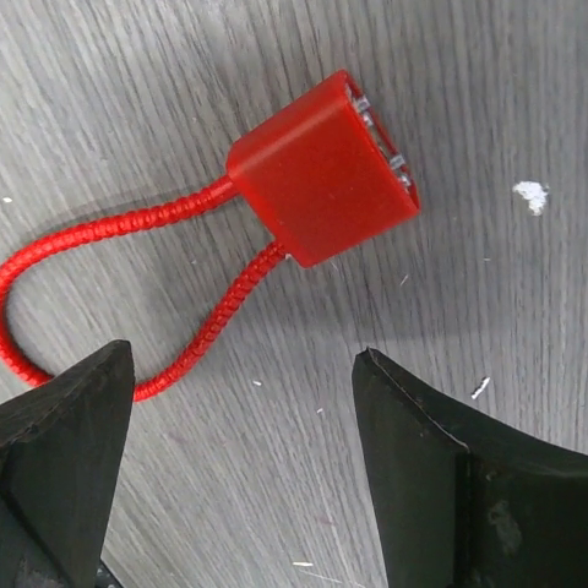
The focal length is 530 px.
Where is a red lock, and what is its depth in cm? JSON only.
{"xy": [320, 177], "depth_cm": 11.1}
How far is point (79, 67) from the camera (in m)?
0.123
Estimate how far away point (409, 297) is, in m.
0.149
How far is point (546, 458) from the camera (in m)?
0.071
